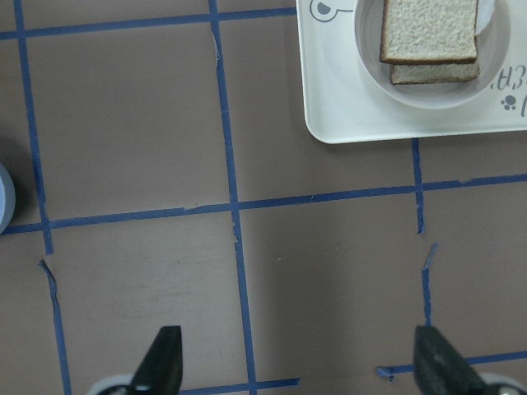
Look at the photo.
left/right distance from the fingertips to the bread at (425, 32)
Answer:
17.3 cm right
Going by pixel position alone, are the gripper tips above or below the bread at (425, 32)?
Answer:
below
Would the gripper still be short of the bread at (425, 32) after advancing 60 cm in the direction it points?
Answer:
no
